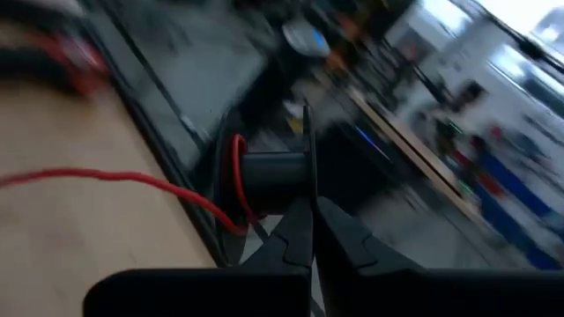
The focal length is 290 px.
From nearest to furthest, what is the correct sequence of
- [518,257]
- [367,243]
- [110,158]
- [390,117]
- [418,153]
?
[367,243] < [110,158] < [418,153] < [390,117] < [518,257]

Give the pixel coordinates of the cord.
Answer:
[133, 176]

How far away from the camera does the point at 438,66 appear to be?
311.7 centimetres

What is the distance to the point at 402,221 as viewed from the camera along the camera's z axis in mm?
2487

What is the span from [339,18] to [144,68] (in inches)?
62.91

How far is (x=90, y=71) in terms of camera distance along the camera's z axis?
0.400 meters

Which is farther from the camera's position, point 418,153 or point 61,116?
point 418,153

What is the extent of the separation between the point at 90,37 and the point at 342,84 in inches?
93.64

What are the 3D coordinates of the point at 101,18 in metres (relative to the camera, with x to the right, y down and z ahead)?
(-1.406, -1.090, 2.172)

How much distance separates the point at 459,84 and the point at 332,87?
4.948 ft

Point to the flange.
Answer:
(300, 190)

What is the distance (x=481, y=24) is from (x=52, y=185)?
3.724 m

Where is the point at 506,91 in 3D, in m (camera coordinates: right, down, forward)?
(2.304, -0.714, 2.936)

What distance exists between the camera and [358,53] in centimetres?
238.1

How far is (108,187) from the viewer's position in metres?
0.355

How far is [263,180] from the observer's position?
0.390ft

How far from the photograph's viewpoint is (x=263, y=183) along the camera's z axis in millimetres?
119

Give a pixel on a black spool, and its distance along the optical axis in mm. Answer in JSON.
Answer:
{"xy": [274, 176], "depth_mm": 119}

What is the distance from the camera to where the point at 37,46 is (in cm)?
37.8

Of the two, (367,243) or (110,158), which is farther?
(110,158)
